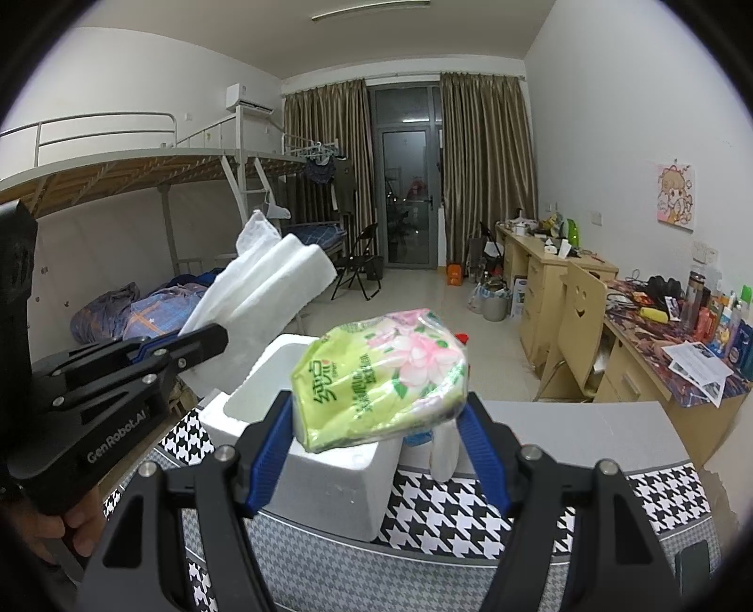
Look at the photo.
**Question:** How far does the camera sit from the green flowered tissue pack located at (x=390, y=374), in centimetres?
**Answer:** 10.9 centimetres.

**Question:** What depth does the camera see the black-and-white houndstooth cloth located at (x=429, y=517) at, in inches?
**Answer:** 11.0 inches.

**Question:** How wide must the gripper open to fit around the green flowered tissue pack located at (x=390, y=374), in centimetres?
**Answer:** 7.0 centimetres.

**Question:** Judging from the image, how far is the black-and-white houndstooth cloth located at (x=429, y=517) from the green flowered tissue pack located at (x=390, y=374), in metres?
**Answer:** 0.277 metres.

